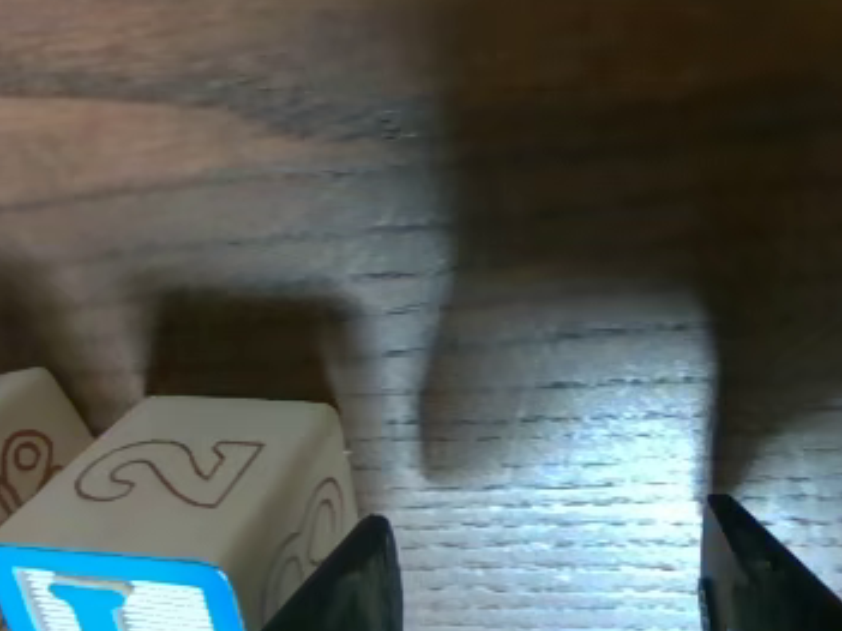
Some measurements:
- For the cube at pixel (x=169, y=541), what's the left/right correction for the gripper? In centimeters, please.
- For the cube at pixel (x=169, y=541): 3.7 centimeters left.
